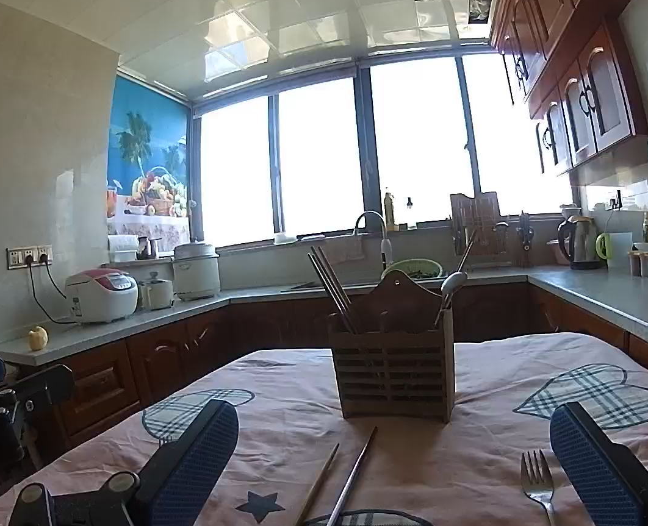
Q: Depth of the surface at (630, 446) from the viewer?
A: 0.7 feet
Q: Distance, the surface at (429, 263) to the surface at (548, 303)?
A: 2.5 feet
Q: From where this photo was taken, how far away is the surface at (520, 250)?
A: 5.5 feet
Q: I want to know how far the surface at (429, 263) is from the camera.
A: 5.8 feet
Q: Check if the surface at (426, 214) is closer to camera than the surface at (406, 449). Yes or no?
A: no
